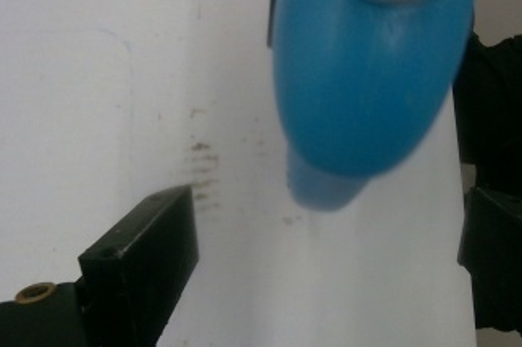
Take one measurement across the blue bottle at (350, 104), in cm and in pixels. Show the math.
Real size ≈ 4.3 cm
Edge pixels: (278, 104), (440, 104)
Size in pixels = 440 - 278 = 162 px
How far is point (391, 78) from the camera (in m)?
0.082
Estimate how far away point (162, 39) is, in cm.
33.0
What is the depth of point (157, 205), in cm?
8.6
